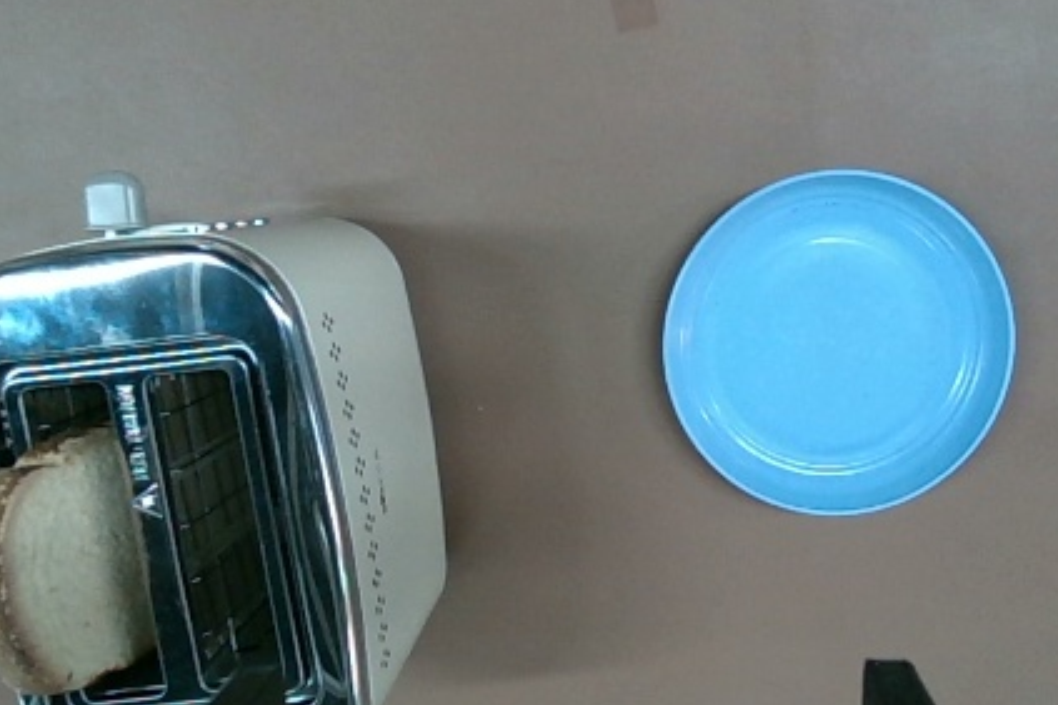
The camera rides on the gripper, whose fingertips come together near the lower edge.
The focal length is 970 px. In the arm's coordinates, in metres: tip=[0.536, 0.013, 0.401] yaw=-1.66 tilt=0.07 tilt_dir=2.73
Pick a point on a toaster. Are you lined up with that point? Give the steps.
Toaster: pixel (346, 478)
Spot straight below the gripper: (642, 311)
Error right in the picture ≈ -0.123 m
Error up in the picture ≈ -0.044 m
Picture right, in the arm's axes = (cos(yaw), sin(yaw)) = (cos(-1.66), sin(-1.66)) = (-0.089, -0.996)
Picture up, in the arm's axes = (-sin(yaw), cos(yaw)) = (0.996, -0.089)
Move = error right × picture right + error up × picture up = -0.123 × (-0.089, -0.996) + (-0.044) × (0.996, -0.089) = (-0.033, 0.126) m
Target = tip + move = (0.536, 0.013) + (-0.033, 0.126) = (0.503, 0.139) m
Length of the move = √((-0.033)² + 0.126²) = 0.130 m
Lined up (within 0.02 m)? 0.130 ≥ 0.02, so no
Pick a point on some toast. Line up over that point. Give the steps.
Toast: pixel (56, 553)
Spot straight below the gripper: (642, 311)
Error right in the picture ≈ -0.228 m
Error up in the picture ≈ -0.061 m
Picture right, in the arm's axes = (cos(yaw), sin(yaw)) = (cos(-1.66), sin(-1.66)) = (-0.089, -0.996)
Picture up, in the arm's axes = (-sin(yaw), cos(yaw)) = (0.996, -0.089)
Move = error right × picture right + error up × picture up = -0.228 × (-0.089, -0.996) + (-0.061) × (0.996, -0.089) = (-0.040, 0.233) m
Target = tip + move = (0.536, 0.013) + (-0.040, 0.233) = (0.496, 0.246) m
Length of the move = √((-0.040)² + 0.233²) = 0.236 m
Lined up before the move (within 0.02 m)? 0.236 ≥ 0.02, so no
